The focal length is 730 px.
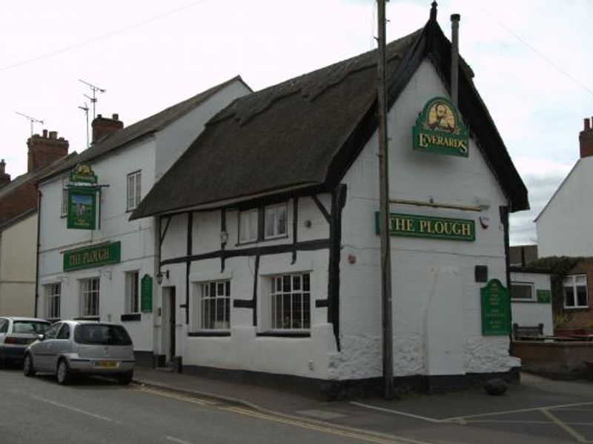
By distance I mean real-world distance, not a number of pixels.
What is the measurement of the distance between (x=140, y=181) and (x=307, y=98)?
6.84m

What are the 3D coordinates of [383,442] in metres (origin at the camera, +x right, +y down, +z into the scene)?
(1.27, 3.20, 10.64)

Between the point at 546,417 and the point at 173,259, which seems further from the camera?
the point at 173,259

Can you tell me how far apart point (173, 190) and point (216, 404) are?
24.9ft

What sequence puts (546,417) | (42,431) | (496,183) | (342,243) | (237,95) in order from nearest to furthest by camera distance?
(42,431), (546,417), (342,243), (496,183), (237,95)

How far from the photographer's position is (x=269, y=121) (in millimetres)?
19672

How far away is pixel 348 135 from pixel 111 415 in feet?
24.7

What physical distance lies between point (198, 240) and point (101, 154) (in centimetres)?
685

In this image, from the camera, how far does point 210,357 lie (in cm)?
1898

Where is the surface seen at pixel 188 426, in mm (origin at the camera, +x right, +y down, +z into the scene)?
(-1668, 3169, 11320)

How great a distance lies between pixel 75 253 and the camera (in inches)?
1041

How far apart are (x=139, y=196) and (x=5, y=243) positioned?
1418 cm

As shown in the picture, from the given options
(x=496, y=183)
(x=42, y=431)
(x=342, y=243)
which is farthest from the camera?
(x=496, y=183)

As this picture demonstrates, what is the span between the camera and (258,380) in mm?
17203

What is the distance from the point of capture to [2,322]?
22.1m

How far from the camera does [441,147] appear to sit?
1730 centimetres

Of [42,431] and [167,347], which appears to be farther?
[167,347]

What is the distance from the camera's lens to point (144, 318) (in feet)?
72.3

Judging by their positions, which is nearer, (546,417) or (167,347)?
(546,417)

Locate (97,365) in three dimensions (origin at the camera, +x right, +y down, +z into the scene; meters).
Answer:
(-4.61, 3.32, 16.97)

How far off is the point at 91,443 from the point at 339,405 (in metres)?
6.37

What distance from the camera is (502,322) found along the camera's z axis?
18.3 metres

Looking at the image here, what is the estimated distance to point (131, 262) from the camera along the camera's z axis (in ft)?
75.3
